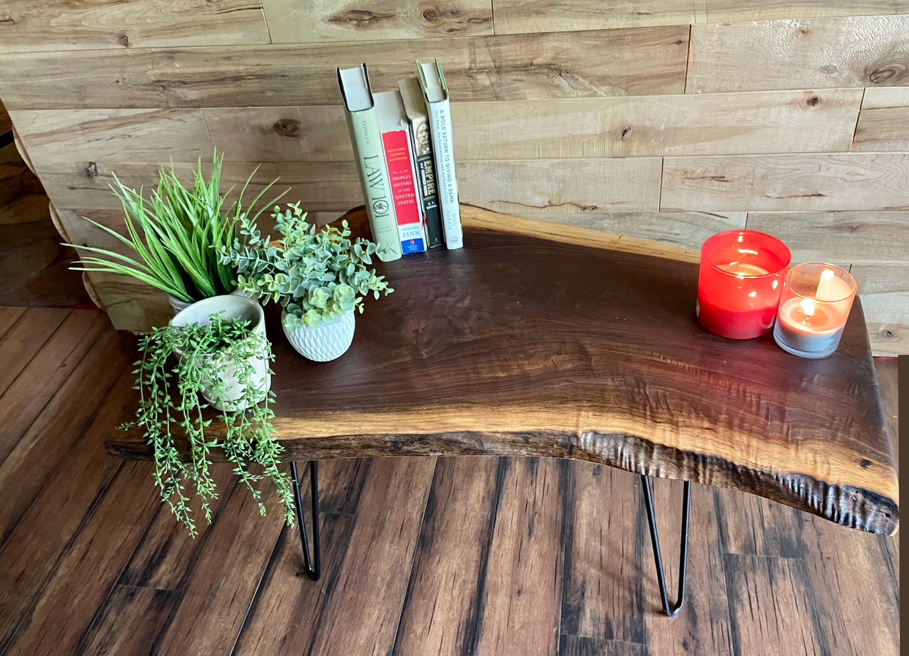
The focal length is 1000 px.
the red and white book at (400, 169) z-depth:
121.4 centimeters
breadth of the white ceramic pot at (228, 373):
9.7 centimeters
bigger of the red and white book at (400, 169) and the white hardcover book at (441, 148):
The white hardcover book
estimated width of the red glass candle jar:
8.8 centimeters
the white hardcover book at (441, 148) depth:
119.5 centimeters
